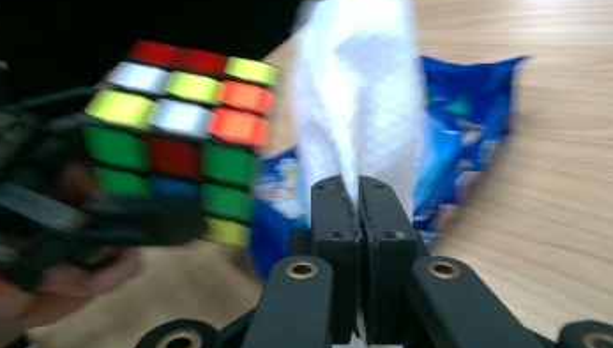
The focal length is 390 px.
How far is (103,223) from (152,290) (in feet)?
0.572

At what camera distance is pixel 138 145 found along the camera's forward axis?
0.410 feet

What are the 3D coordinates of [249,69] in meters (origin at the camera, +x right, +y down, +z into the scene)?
(-0.022, -0.041, 0.152)

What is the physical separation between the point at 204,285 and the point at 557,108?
0.267m

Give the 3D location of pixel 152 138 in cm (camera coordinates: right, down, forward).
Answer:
(-4.8, -1.1, 12.3)

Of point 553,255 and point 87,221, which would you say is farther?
point 553,255

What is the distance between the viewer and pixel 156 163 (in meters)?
0.130

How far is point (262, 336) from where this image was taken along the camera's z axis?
5.1 cm

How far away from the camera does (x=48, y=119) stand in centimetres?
18.9

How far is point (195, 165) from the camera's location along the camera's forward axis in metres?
0.130

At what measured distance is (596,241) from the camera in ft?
0.581

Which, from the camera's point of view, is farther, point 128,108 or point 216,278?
point 216,278

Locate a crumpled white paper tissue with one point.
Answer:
(354,106)

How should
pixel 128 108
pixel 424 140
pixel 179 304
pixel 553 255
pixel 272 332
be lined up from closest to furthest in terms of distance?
pixel 272 332 < pixel 128 108 < pixel 553 255 < pixel 424 140 < pixel 179 304

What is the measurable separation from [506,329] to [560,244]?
0.164 metres

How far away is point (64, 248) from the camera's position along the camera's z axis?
0.442 ft

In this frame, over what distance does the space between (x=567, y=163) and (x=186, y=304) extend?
25.6cm

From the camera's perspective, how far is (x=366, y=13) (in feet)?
0.454
